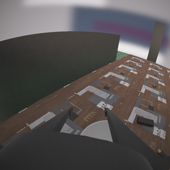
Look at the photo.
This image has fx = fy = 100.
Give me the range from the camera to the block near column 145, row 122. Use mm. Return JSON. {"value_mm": 281}
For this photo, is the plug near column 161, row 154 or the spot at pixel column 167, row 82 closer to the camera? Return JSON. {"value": "plug near column 161, row 154"}
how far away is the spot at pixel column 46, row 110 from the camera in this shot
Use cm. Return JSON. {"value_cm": 33.5}
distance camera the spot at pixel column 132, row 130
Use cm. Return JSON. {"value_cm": 27.4}
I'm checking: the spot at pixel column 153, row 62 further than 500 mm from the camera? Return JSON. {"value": true}
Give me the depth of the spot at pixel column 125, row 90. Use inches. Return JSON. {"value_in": 18.5}
